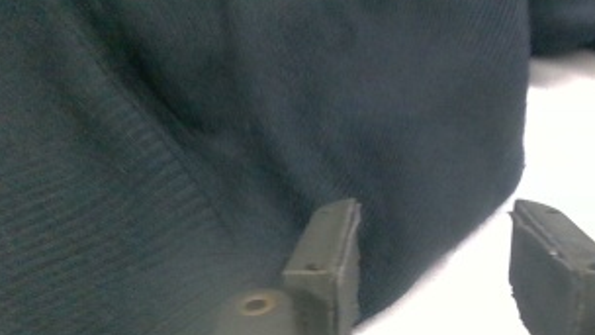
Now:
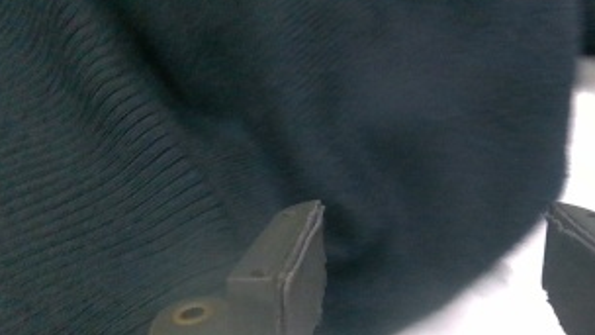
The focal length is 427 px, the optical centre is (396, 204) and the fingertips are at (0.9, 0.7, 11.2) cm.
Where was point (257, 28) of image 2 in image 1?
[243, 43]
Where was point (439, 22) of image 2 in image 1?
[407, 29]
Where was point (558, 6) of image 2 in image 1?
[510, 11]
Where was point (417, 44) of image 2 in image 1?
[389, 49]
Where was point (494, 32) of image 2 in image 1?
[455, 37]
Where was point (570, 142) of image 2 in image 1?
[524, 132]
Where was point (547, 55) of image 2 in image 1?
[503, 56]
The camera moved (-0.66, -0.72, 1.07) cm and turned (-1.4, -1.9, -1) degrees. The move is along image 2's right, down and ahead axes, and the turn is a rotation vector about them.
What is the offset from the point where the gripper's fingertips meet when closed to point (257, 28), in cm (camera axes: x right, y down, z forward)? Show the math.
Match in image 1: (243, 43)
Lens distortion: small
With the camera's turn undone = (243, 43) rotated by (1.4, 1.9, 1) degrees = (260, 30)
Parallax in x = 260 - 257 = 3 px, too small to triangulate
Estimated depth ≈ 14.7 cm
Right of the camera = (x - centre x) · depth / focal length = (257 - 396) · 14.7 / 427 = -4.8 cm
Down from the camera = (y - centre y) · depth / focal length = (28 - 204) · 14.7 / 427 = -6.1 cm
Offset = (right, down, depth) - fingertips = (-4.8, -6.1, 14.7) - (0.9, 0.7, 11.2) = (-5.7, -6.8, 3.5) cm
Between the fingers? no
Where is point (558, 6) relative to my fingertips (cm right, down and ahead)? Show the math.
Match in image 1: (510, 11)
Lens distortion: small
With the camera's turn undone = (510, 11) rotated by (1.4, 1.9, 1) degrees = (530, -1)
Parallax in x = 530 - 558 = -28 px
Pixels from centre = 530 - 396 = 134 px
Depth = (focal length · move right - pixels from centre · move ahead) / parallax = (427 · (-0.66) - 134 · 1.07) / (-28) = (-281.82 - 143.38) / (-28) = -425.2 / (-28) = 15.2 cm
Right of the camera = (x - centre x) · depth / focal length = (558 - 396) · 15.2 / 427 = 5.8 cm
Down from the camera = (y - centre y) · depth / focal length = (6 - 204) · 15.2 / 427 = -7.0 cm
Offset = (right, down, depth) - fingertips = (5.8, -7.0, 15.2) - (0.9, 0.7, 11.2) = (4.9, -7.7, 4.0) cm
Between the fingers? no
